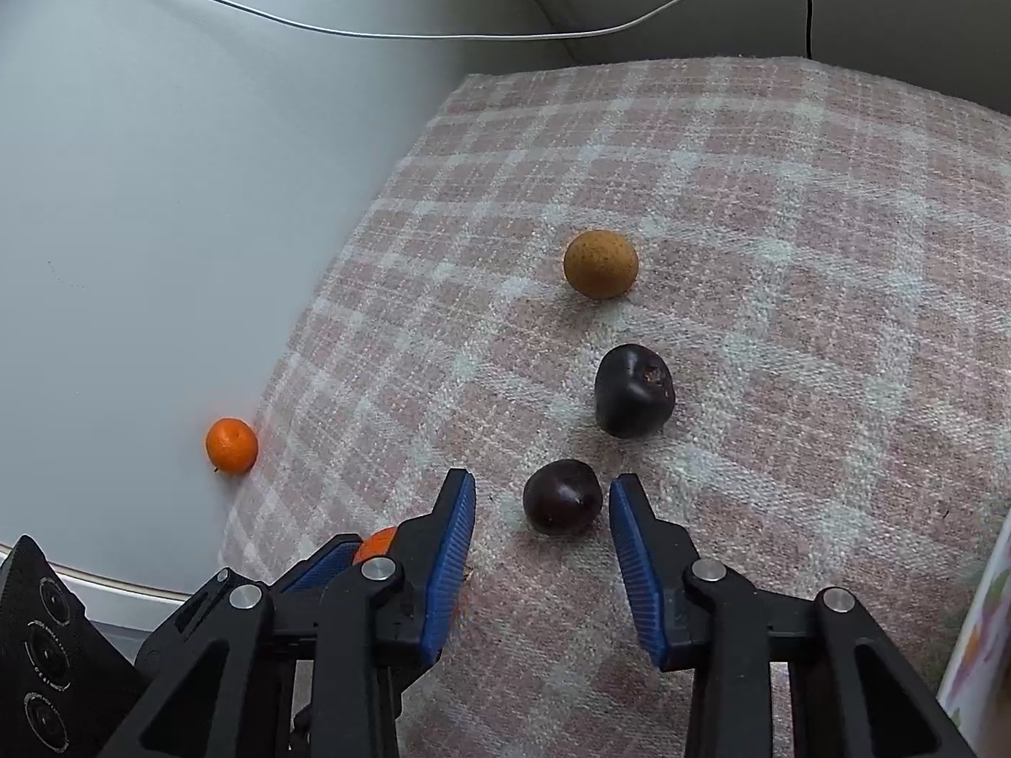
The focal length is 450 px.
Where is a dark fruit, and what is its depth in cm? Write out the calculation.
Location: (633, 382)
Opposite edges: (635, 344), (635, 436)
Apparent span = 436 - 344 = 92 px
Physical span: about 2.7 cm
Distance = focal length * physical span / apparent span = 450 * 2.7 / 92 = 13.2 cm
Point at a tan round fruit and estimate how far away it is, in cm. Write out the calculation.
Location: (600, 264)
Opposite edges: (563, 264), (638, 264)
Apparent span = 638 - 563 = 75 px
Physical span: about 2.6 cm
Distance = focal length * physical span / apparent span = 450 * 2.6 / 75 = 15.6 cm
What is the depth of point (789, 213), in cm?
13.5
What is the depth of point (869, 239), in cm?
11.6
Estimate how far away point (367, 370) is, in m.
0.215
